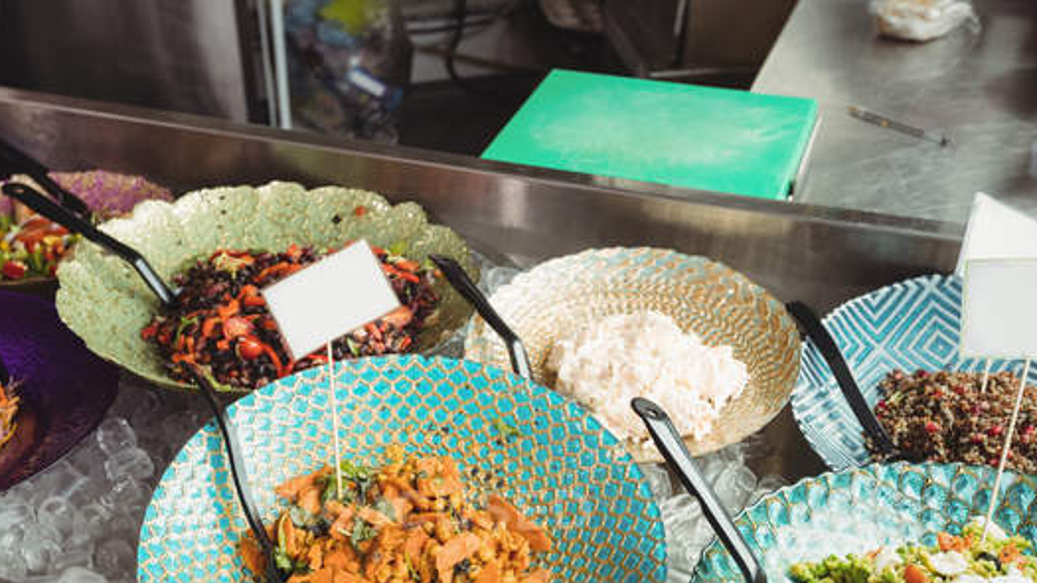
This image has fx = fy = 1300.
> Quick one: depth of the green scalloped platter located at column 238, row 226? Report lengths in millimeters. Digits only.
1153
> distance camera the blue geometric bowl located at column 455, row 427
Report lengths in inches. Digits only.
37.9
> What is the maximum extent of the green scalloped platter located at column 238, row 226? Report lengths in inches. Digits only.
13.7
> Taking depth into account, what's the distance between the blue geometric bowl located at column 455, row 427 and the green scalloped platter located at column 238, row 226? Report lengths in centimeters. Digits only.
32.1
